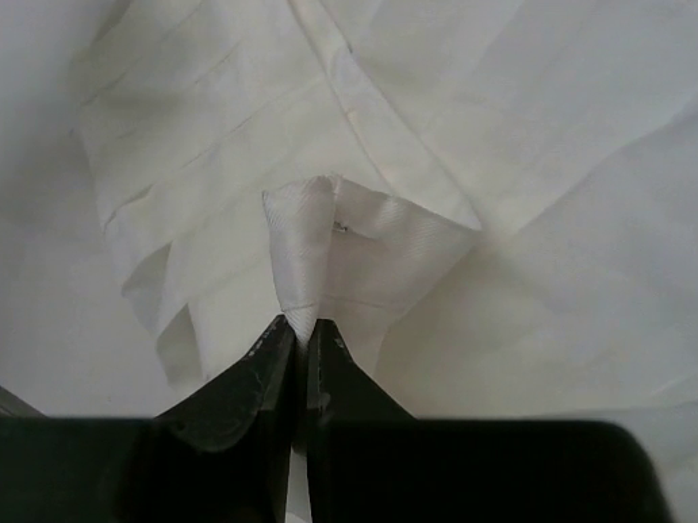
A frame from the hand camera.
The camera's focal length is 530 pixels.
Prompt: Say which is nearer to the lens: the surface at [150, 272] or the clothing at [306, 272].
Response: the clothing at [306, 272]

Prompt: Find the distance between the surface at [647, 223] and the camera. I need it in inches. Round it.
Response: 8 in

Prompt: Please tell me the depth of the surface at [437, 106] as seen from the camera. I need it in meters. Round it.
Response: 0.26 m

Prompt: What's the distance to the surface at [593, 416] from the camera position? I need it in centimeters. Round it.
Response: 21 cm

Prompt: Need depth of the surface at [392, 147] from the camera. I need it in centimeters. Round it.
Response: 26 cm

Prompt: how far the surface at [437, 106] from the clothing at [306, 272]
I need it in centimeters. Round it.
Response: 15 cm

